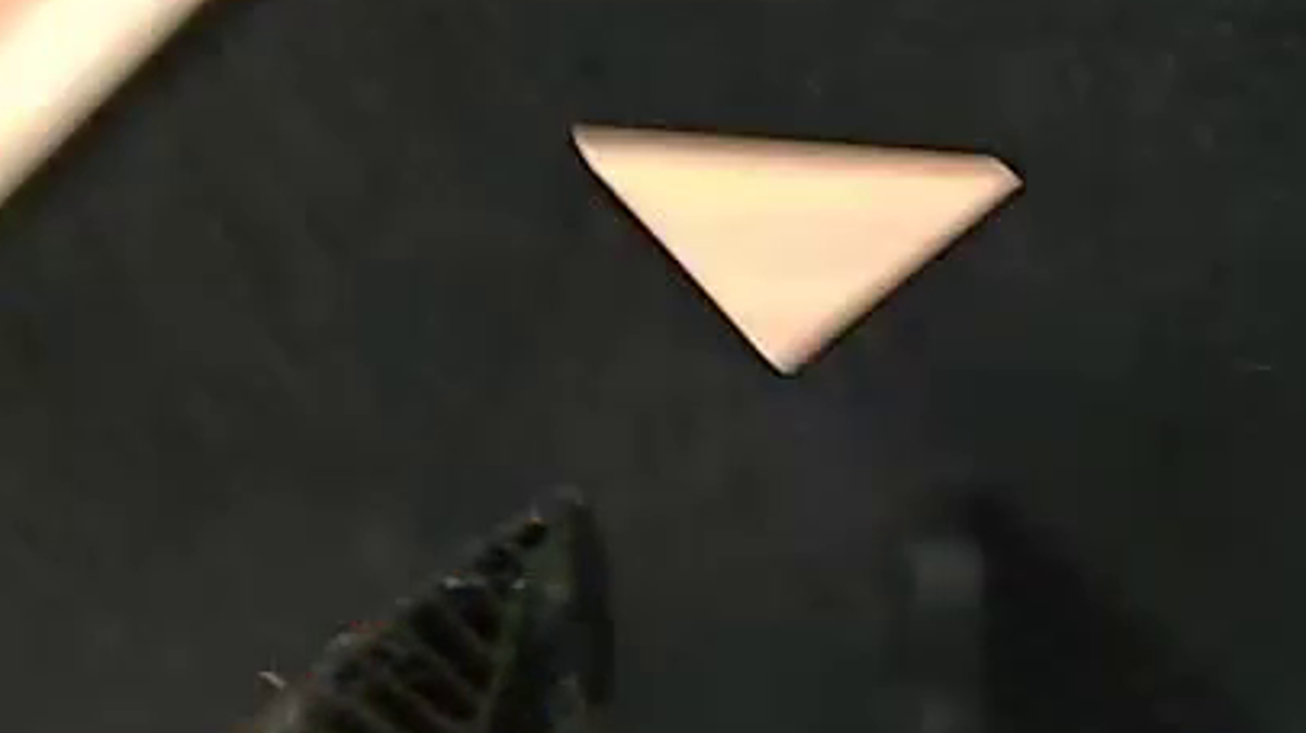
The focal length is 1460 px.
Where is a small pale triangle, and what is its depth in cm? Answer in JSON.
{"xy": [799, 229], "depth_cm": 17.4}
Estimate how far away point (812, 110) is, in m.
0.169
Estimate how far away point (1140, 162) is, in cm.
17.6
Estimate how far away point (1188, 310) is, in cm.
18.5
